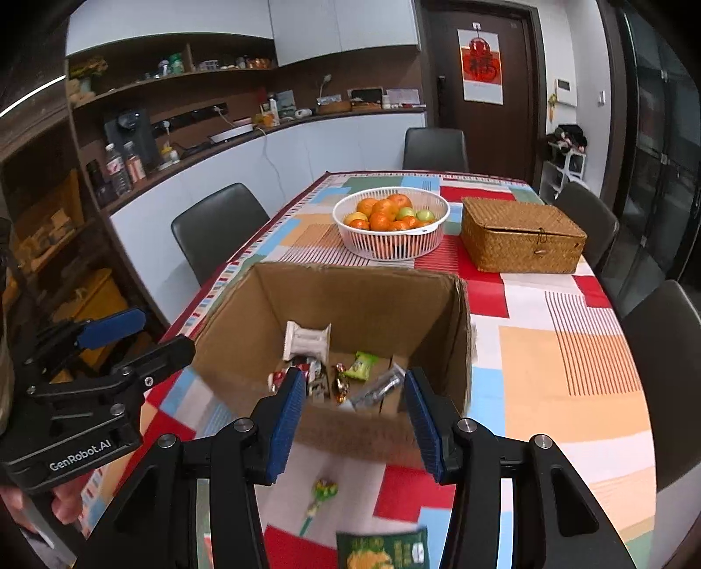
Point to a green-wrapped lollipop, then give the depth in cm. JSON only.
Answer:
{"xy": [322, 492], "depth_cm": 21.8}

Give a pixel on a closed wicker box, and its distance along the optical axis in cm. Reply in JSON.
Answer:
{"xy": [521, 238], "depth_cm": 40.7}

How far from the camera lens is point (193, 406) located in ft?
1.06

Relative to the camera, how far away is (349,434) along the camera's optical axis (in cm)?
18.8

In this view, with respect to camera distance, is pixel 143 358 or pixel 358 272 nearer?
pixel 143 358

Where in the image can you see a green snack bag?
(381,549)

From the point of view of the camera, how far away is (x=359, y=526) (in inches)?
7.90

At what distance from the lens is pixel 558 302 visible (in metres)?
0.38

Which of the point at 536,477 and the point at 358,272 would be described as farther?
the point at 358,272

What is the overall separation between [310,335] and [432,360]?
0.507ft

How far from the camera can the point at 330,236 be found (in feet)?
2.08

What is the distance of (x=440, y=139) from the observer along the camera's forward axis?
4.387 feet

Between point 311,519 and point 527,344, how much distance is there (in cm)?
36.1

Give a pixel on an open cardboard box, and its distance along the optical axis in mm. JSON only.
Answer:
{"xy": [350, 298], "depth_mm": 290}

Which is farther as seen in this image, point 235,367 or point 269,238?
point 269,238

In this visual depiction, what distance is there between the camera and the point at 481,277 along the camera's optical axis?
0.46 m

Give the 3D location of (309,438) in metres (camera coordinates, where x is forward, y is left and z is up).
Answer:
(0.238, 0.044, -0.134)

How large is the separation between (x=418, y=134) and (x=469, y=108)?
31.81 inches

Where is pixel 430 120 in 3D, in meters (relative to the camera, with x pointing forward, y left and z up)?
(1.584, -0.552, 1.318)

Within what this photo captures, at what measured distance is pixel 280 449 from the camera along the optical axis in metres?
0.08

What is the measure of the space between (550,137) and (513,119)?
370mm

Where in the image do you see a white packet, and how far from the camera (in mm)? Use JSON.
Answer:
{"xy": [306, 342], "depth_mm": 322}
